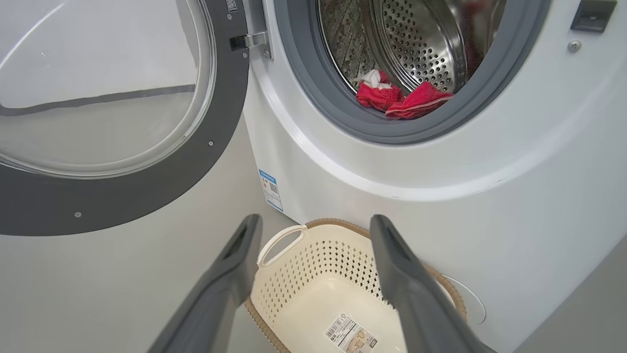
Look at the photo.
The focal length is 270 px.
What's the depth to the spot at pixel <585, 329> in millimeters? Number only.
424

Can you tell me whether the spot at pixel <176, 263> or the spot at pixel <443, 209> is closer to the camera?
spot at pixel <443, 209>

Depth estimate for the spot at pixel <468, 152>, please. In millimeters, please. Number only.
307

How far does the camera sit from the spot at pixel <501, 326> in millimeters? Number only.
371

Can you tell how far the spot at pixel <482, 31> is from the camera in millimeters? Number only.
537

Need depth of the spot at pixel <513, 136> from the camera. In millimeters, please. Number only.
267

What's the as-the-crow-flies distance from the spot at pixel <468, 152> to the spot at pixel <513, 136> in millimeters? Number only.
47

